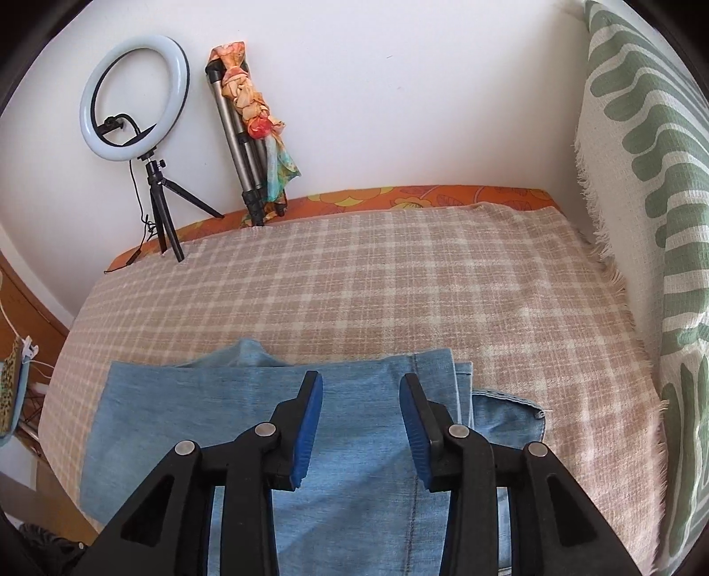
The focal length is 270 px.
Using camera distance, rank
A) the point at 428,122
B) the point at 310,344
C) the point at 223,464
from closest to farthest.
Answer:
1. the point at 223,464
2. the point at 310,344
3. the point at 428,122

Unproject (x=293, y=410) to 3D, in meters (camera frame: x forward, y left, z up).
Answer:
(0.086, 0.022, -0.035)

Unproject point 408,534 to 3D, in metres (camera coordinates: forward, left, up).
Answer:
(0.129, -0.033, -0.147)

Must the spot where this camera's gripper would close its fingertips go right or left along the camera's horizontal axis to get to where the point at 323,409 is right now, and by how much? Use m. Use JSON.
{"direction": "left", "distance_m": 0.026}

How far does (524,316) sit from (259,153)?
0.429 m

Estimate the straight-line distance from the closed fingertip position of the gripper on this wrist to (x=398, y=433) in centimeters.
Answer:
6.6

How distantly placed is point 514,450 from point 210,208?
0.596m

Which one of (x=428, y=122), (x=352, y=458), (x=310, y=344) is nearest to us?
(x=352, y=458)

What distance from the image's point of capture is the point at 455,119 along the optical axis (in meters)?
0.335

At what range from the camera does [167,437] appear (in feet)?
0.704

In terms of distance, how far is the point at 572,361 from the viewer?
0.209 meters

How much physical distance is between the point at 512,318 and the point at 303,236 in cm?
30.3

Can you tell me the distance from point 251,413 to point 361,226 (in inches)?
11.35

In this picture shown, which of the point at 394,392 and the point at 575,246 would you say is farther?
the point at 575,246

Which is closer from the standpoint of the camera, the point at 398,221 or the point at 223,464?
the point at 223,464

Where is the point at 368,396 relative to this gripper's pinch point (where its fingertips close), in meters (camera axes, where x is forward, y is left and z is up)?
(0.057, -0.006, -0.027)

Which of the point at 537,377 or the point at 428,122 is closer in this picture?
the point at 537,377

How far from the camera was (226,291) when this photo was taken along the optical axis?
1.157 ft

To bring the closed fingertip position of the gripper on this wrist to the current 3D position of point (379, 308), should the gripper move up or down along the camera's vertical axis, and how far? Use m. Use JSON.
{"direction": "up", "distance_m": 0.035}

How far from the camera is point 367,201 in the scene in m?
0.435

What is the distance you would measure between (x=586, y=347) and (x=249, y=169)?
0.510 meters

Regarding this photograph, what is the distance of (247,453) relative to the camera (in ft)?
0.206

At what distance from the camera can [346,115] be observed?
351 mm

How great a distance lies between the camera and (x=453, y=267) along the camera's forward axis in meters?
0.309

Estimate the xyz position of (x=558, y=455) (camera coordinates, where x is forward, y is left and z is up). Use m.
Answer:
(0.161, -0.172, -0.128)

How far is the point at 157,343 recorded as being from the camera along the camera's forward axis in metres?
0.317

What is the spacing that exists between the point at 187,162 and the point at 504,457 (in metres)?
0.605
